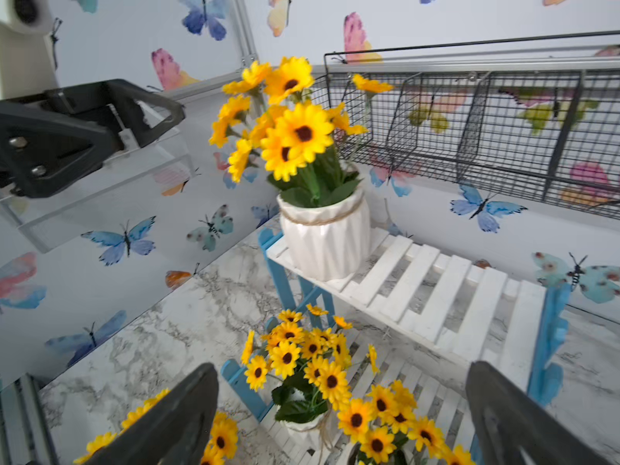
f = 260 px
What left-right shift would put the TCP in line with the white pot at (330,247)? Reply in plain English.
Lining my fingers up with the white pot at (330,247) takes a sideways move of 0.3 in left.
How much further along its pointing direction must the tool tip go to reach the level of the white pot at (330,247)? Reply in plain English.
The approach depth from the fingertips to the white pot at (330,247) is about 5.7 in.
